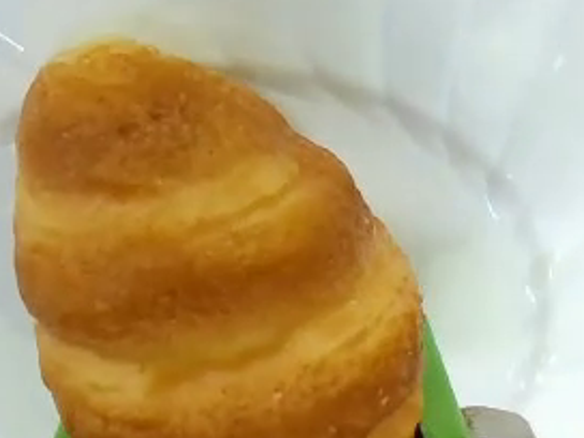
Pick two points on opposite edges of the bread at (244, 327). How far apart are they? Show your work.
Physical span ~ 5.7 cm
Edges: (43, 380), (417, 282)
Span in the image = sqrt((417 - 43)**2 + (380 - 282)**2) = 387 px
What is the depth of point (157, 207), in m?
0.10
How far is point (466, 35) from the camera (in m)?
0.11
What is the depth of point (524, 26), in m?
0.11
